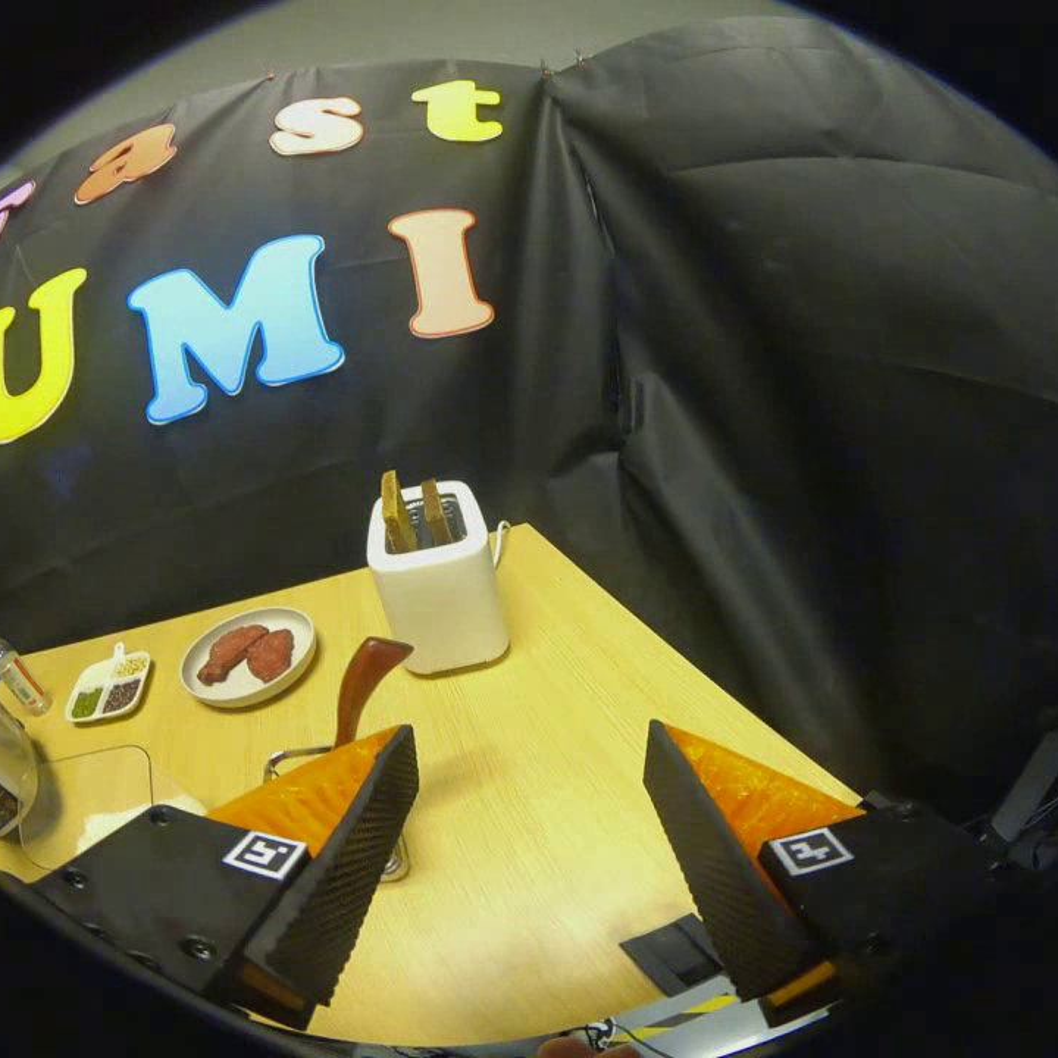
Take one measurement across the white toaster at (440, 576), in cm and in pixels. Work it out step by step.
True span ≈ 11.6 cm
Edge pixels: (377, 590), (495, 565)
Span in pixels = √((495 - 377)² + (590 - 565)²) = 121 px
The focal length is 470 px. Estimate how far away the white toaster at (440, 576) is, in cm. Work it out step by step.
Distance = focal length × true span / span in pixels = 470 × 11.6 / 121 = 45.1 cm
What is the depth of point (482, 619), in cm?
46.6
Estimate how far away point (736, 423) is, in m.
0.733
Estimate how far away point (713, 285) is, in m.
0.659
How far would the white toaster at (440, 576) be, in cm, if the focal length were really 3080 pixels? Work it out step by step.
Distance = focal length × true span / span in pixels = 3080 × 11.6 / 121 = 295.3 cm
